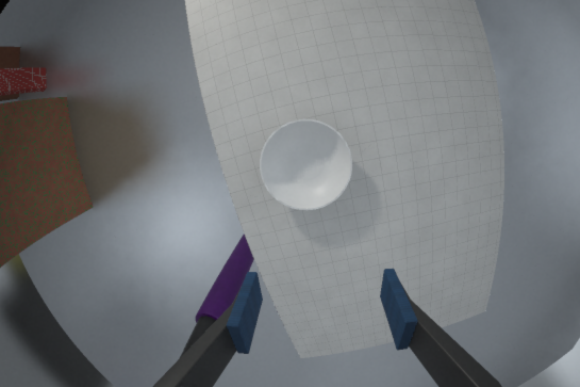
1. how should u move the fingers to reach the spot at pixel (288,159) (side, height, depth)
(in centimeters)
5.2 to the left / 1.8 up / 32.4 forward
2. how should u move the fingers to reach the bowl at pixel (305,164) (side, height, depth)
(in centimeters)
2.2 to the left / 0.8 up / 32.4 forward
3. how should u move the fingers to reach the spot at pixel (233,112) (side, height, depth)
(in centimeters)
15.3 to the left / 11.0 up / 32.9 forward
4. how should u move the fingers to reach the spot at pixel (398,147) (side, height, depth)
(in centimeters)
14.8 to the right / 4.2 up / 32.8 forward
